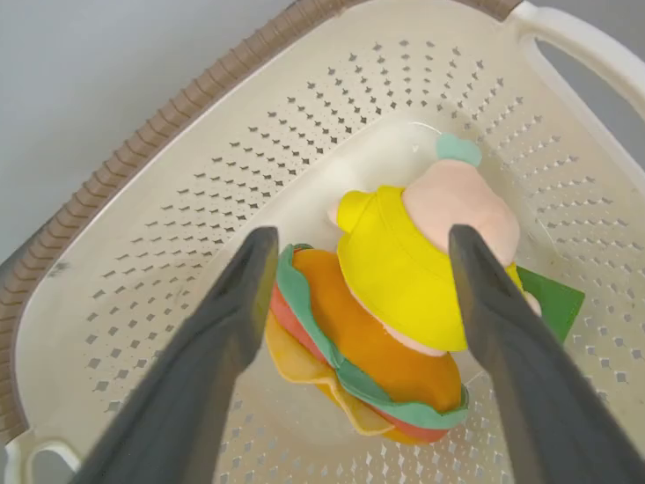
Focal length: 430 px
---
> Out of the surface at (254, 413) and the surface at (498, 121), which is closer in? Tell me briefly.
Pretty sure it's the surface at (498, 121).
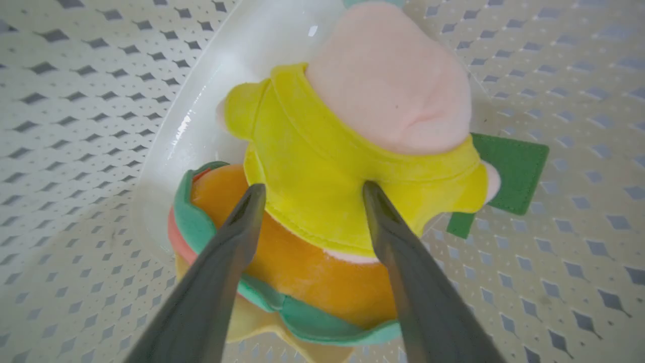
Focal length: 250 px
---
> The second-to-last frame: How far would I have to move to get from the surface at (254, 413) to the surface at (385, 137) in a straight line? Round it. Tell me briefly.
It's about 21 cm.
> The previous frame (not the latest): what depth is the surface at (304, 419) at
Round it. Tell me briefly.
It's about 32 cm away.
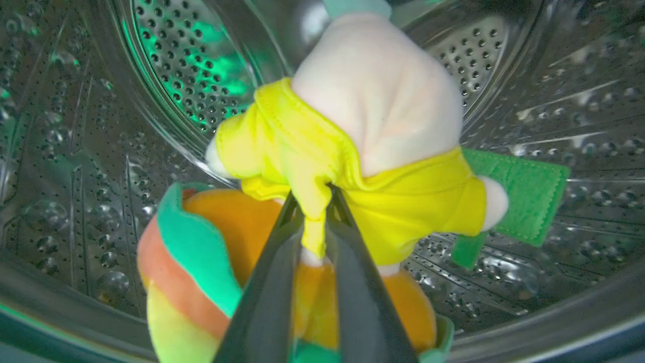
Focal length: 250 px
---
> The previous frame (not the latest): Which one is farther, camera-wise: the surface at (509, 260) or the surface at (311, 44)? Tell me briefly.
the surface at (311, 44)
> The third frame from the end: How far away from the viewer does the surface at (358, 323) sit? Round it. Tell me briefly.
Estimated at 22 cm.
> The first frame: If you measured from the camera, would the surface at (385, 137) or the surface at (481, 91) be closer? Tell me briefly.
Closer: the surface at (481, 91)
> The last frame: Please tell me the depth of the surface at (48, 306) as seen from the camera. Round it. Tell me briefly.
About 10 cm from the camera.
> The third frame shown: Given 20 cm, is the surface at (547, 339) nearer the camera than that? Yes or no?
Yes.
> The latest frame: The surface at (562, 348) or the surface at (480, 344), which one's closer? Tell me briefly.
The nearer one is the surface at (562, 348).
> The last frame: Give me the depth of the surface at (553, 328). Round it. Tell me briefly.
Somewhere near 13 cm.
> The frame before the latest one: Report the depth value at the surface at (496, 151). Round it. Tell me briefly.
Estimated at 14 cm.
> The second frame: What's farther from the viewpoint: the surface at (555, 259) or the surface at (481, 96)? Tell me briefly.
I'd go with the surface at (481, 96).
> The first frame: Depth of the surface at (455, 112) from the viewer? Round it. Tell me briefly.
It's 26 cm away.
